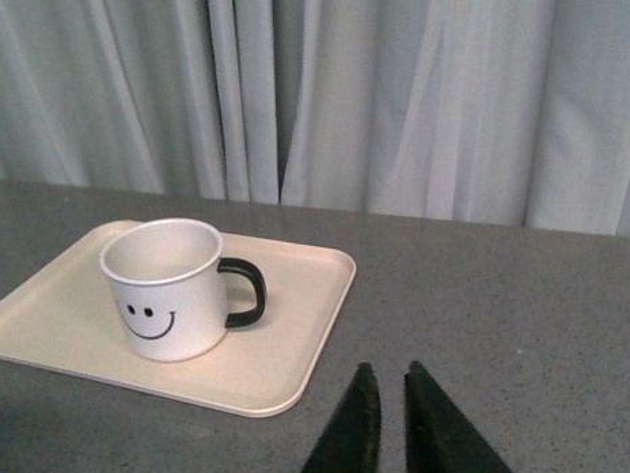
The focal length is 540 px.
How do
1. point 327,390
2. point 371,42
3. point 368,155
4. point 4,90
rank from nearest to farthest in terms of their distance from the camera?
point 327,390 < point 371,42 < point 368,155 < point 4,90

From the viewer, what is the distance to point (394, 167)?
2.047ft

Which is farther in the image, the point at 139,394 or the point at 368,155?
the point at 368,155

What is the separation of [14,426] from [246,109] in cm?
39.2

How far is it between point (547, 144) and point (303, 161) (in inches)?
10.97

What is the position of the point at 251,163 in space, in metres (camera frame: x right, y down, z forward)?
(-0.077, -0.089, 0.673)

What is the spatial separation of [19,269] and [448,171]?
18.87 inches

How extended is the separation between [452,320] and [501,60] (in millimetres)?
271

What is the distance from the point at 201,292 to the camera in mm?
420

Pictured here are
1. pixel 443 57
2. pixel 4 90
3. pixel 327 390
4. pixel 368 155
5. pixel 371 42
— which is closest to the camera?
pixel 327 390

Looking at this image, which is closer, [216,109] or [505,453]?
[505,453]

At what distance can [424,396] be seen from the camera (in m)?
0.085

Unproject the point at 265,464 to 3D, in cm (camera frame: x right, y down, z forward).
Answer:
(-3.3, 15.4, 36.1)

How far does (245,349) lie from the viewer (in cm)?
46.1

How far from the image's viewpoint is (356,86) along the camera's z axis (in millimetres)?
605

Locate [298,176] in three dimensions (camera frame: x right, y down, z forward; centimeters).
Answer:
(-2.0, -7.4, 67.2)

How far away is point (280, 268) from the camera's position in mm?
573

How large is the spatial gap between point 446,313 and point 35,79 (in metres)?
0.569

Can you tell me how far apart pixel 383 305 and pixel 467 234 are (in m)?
0.177

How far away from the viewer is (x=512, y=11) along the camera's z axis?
20.49 inches

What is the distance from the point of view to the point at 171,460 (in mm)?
367

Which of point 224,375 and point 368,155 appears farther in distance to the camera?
point 368,155

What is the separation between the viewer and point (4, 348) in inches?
18.73
